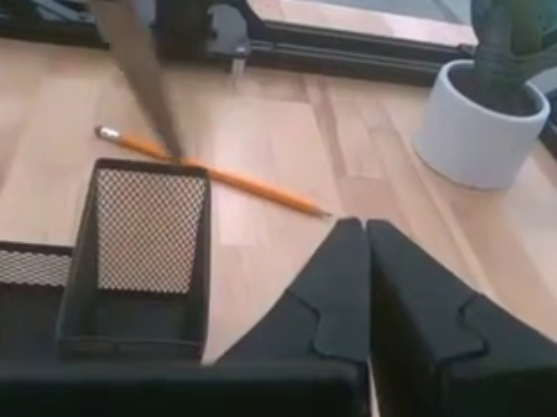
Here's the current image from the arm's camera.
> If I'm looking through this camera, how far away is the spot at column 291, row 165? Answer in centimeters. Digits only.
46.8
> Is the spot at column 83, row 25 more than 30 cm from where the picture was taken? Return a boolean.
True
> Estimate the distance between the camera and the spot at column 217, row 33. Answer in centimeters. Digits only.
55.8
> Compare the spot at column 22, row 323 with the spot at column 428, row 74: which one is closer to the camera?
spot at column 22, row 323
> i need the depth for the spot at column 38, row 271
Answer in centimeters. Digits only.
31.9
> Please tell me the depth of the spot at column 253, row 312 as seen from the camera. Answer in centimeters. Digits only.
35.3
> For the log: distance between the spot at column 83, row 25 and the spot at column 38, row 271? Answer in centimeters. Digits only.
29.4
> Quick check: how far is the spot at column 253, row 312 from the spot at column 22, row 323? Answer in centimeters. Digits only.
12.4
